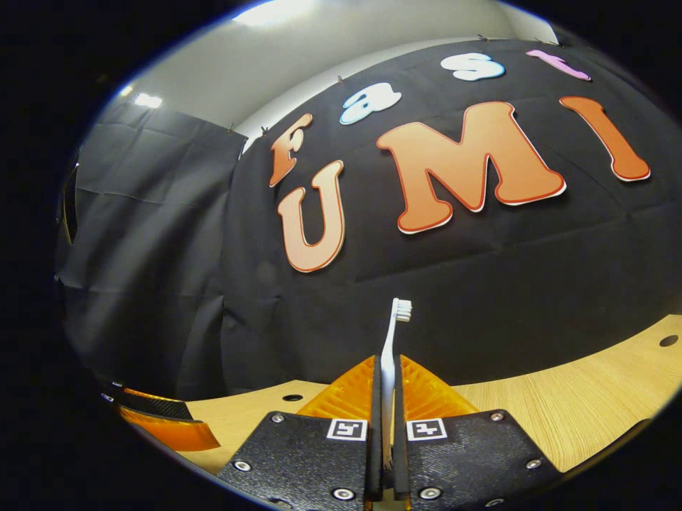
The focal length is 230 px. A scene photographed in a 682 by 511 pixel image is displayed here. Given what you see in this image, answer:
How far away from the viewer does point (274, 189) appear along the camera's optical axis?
2.563 feet

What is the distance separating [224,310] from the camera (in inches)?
30.02

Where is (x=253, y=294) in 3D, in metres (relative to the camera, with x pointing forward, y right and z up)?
(0.712, -0.298, -0.142)

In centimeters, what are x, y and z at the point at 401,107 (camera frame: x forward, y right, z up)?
(47.7, 13.9, 46.0)

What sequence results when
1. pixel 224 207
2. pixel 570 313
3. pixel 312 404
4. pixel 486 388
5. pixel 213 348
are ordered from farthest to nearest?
pixel 224 207, pixel 213 348, pixel 486 388, pixel 570 313, pixel 312 404

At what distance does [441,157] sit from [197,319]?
0.917 metres

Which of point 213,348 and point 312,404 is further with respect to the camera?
point 213,348

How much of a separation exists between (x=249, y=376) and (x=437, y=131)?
101.0 cm

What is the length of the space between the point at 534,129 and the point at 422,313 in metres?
0.538

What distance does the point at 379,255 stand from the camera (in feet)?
1.650

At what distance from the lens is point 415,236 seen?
17.80 inches

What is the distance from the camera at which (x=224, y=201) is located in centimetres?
86.7

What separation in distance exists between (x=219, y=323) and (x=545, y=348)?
0.968 metres

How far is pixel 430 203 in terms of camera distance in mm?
429

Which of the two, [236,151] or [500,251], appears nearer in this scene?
[500,251]

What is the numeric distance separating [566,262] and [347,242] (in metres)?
0.493

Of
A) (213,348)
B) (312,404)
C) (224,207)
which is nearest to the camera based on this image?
(312,404)

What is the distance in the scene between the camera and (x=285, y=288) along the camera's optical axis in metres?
0.687

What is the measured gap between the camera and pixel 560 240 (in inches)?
10.55

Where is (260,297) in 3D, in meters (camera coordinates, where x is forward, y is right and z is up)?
(0.702, -0.269, -0.149)

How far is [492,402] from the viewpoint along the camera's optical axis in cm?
24.8

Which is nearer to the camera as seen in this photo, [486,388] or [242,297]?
[486,388]

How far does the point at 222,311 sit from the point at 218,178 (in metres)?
0.629
